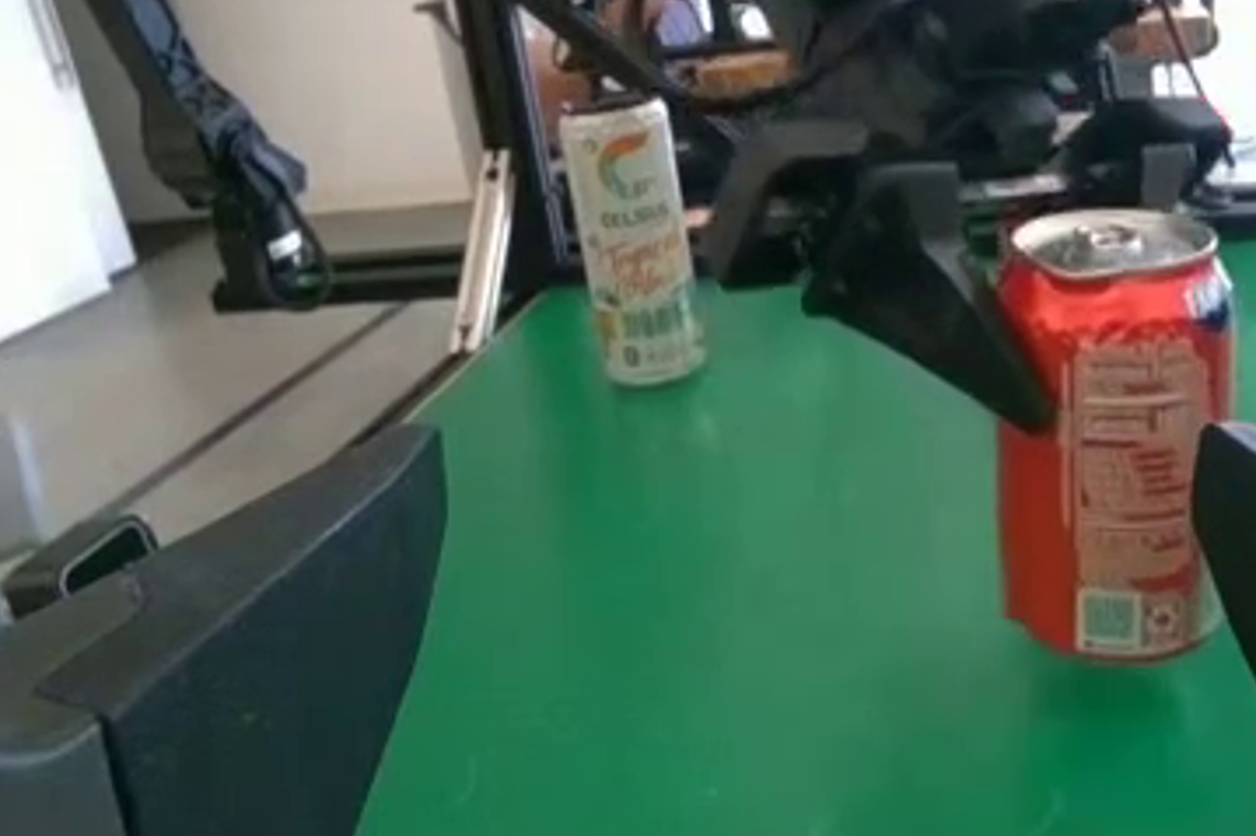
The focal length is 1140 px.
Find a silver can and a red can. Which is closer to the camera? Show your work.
Silver can: pixel (617, 141), depth ≈ 58.4 cm
Red can: pixel (1114, 278), depth ≈ 29.1 cm
Comparison: 29.1 < 58.4
Closer to the camera: red can
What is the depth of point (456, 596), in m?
0.438
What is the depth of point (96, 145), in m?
3.862
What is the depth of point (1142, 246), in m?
0.299
